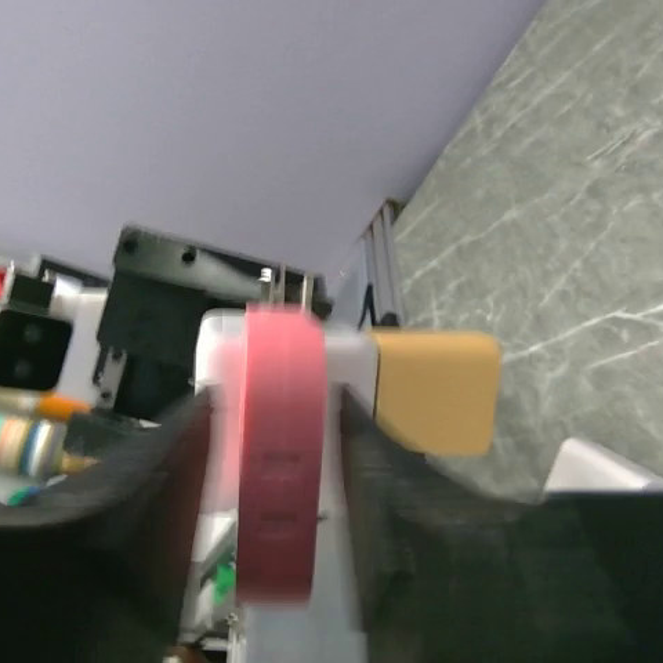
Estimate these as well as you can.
the yellow block seen at (438,376) forward distance from tips along the gripper's axis: 1.2 in.
the yellow block seen at (438,376) side relative to gripper (left/right): Right.
